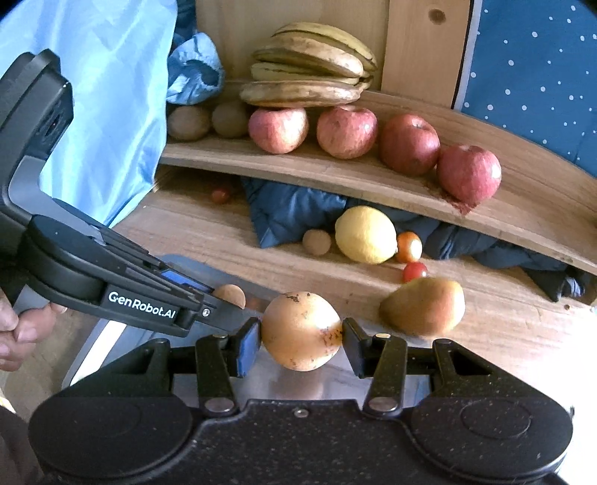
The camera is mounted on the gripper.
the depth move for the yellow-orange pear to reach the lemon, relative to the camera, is farther
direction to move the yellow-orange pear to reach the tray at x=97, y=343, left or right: left
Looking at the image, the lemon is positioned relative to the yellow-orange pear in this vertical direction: up.
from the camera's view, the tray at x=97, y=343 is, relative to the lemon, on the left.
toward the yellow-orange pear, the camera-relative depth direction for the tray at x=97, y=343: closer
